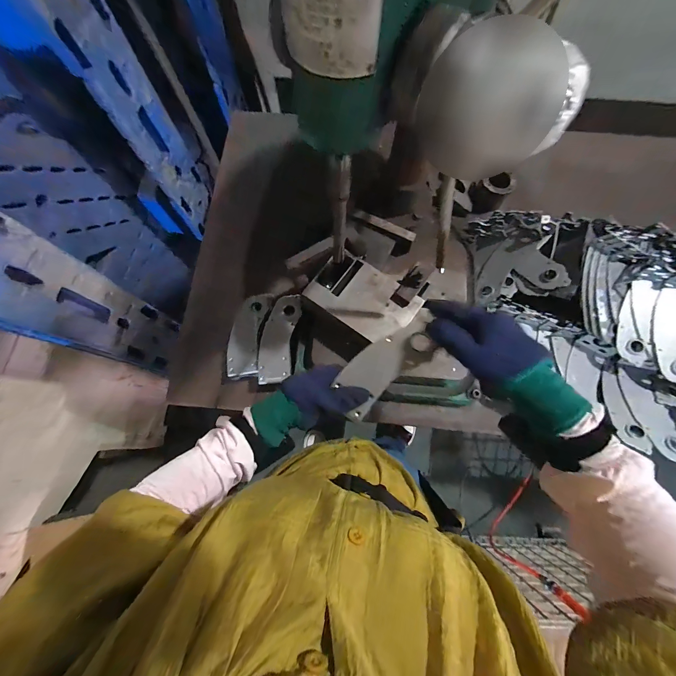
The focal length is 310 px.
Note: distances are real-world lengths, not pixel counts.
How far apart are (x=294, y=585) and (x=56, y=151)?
0.84m

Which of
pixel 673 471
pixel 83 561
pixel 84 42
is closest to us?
pixel 83 561

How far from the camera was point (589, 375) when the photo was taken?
1.889 ft

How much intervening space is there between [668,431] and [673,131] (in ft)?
4.32

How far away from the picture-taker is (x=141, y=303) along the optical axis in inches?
29.37

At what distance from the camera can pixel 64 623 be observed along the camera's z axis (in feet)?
0.63

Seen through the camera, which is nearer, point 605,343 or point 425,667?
point 425,667

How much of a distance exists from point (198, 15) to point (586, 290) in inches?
44.96

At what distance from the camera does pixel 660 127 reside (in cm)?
112.7

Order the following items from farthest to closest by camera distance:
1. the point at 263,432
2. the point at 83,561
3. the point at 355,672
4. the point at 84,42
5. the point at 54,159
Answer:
the point at 54,159 > the point at 84,42 > the point at 263,432 > the point at 83,561 > the point at 355,672

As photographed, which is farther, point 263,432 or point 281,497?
point 263,432

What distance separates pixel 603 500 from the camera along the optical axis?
0.27 m

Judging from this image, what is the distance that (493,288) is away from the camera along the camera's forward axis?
2.133 ft

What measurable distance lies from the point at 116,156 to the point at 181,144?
0.15 meters

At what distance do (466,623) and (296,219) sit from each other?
769 mm

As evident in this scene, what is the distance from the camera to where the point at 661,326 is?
537 mm

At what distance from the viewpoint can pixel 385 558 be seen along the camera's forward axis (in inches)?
8.70

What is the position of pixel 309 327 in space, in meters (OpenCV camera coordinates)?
(-0.056, -0.022, 0.617)

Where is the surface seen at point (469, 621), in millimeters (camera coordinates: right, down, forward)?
(87, 186, 201)

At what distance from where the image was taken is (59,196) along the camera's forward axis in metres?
0.62

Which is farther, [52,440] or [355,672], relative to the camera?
[52,440]

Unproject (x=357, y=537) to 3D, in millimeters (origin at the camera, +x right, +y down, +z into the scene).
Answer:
(15, 150, 230)

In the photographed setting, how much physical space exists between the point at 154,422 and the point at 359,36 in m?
1.32
